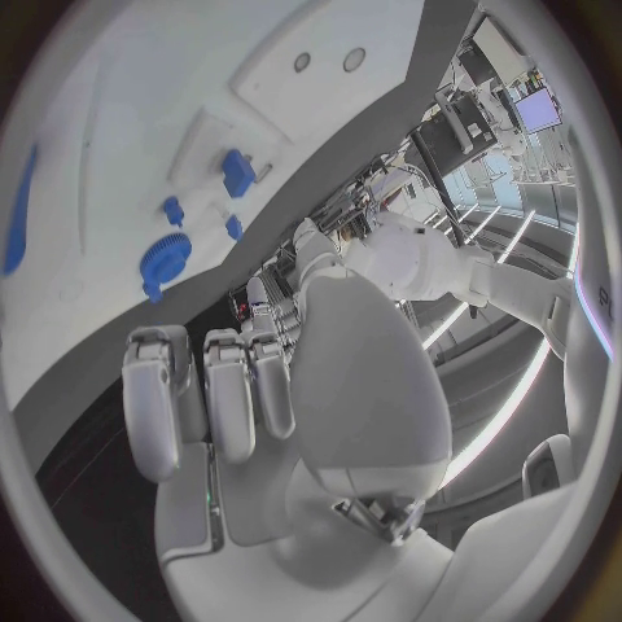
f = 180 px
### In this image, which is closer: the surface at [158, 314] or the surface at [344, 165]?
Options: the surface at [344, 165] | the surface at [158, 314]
the surface at [158, 314]

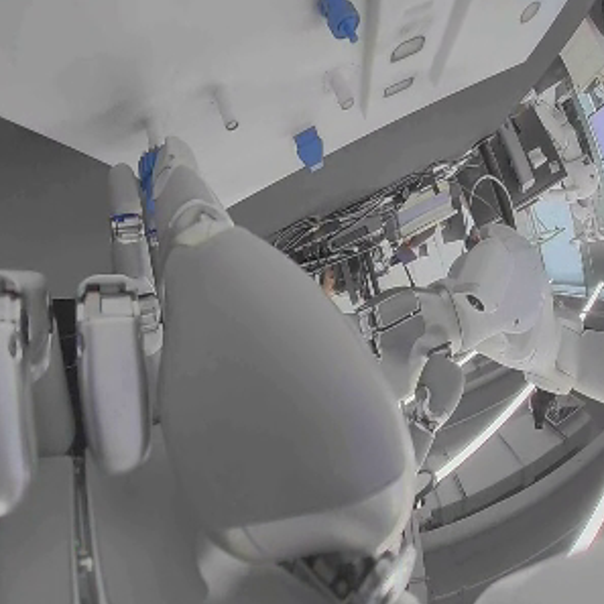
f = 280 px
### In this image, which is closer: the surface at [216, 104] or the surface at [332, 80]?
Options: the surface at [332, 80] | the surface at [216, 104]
the surface at [216, 104]

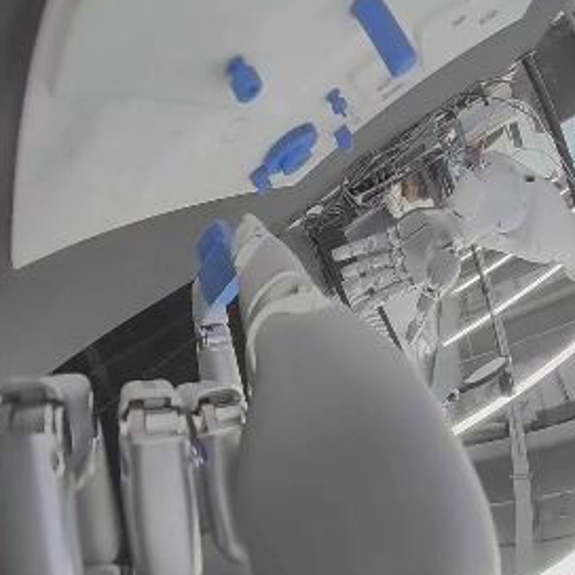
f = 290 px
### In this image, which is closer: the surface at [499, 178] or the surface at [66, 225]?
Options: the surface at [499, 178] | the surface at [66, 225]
the surface at [66, 225]

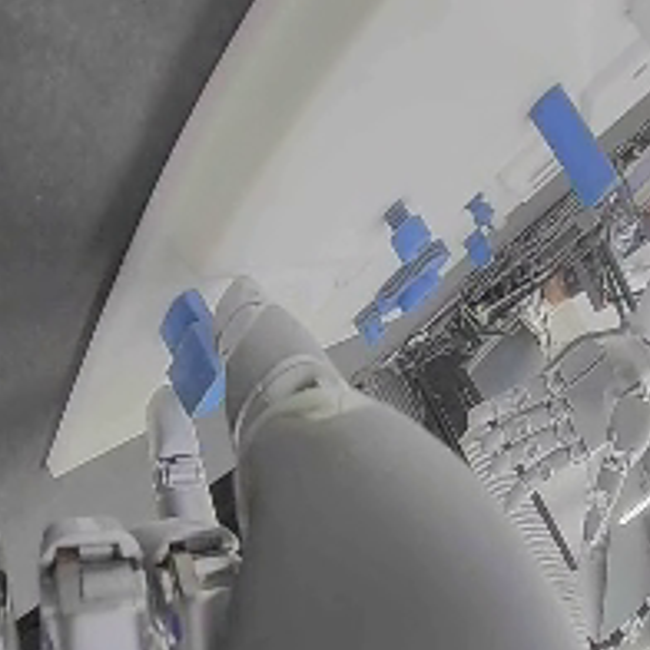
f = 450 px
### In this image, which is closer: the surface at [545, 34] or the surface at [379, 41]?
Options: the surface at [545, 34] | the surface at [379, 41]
the surface at [379, 41]

